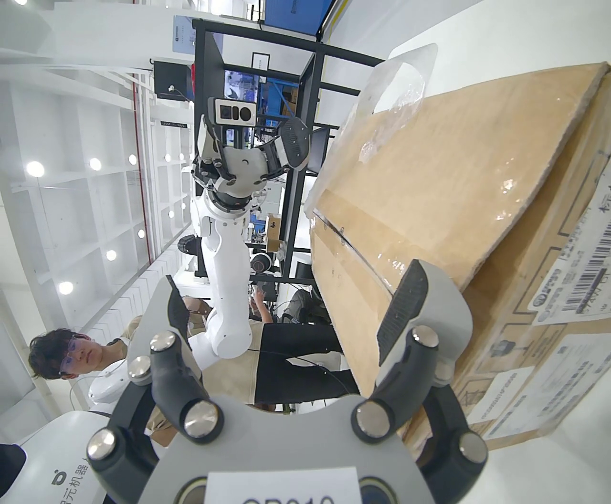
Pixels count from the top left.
The point at <211, 403> appears at a camera distance of 5.4 centimetres.
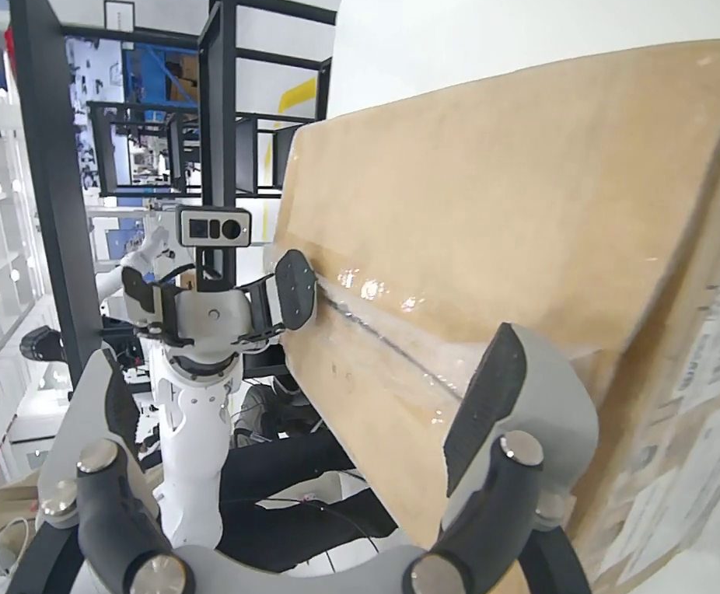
The point at <273, 400> appears at a camera distance of 148.1 centimetres.
